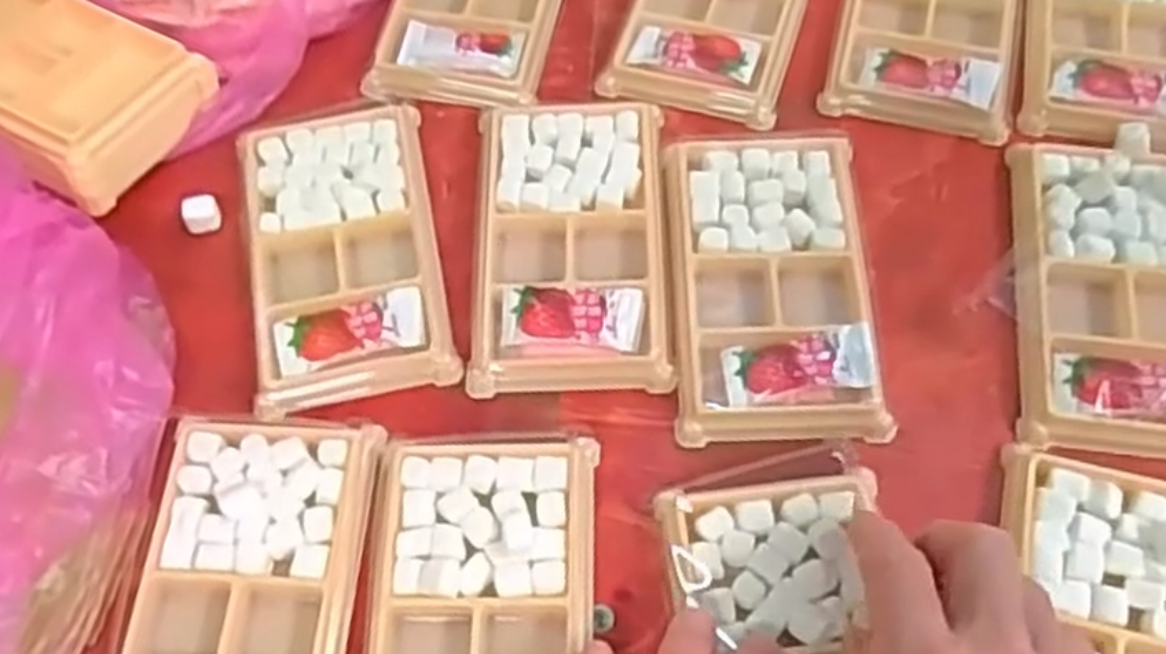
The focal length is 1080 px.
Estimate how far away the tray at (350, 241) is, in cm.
45.1
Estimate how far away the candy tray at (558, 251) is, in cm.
44.8
